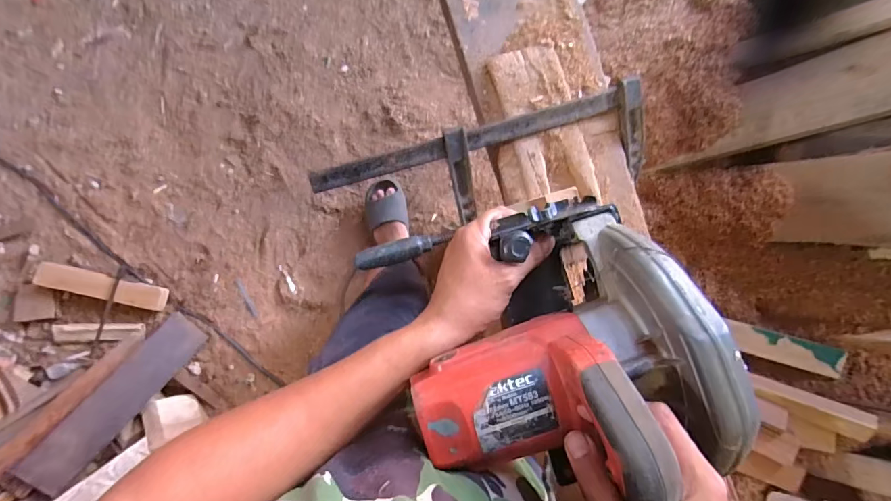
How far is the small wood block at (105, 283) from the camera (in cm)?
118.6
